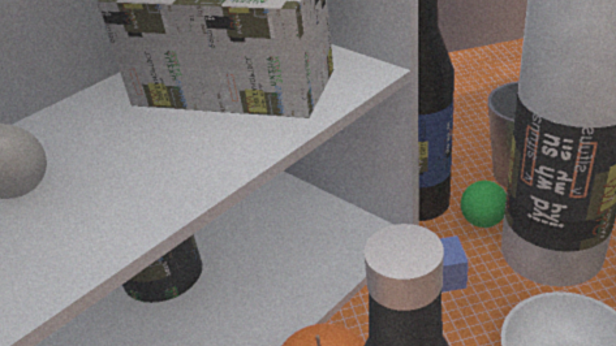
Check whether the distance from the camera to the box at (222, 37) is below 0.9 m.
Yes.
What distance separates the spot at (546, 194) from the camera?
0.468 m.
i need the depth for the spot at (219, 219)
0.620 m.
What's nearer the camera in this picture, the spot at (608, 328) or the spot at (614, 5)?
The spot at (614, 5).
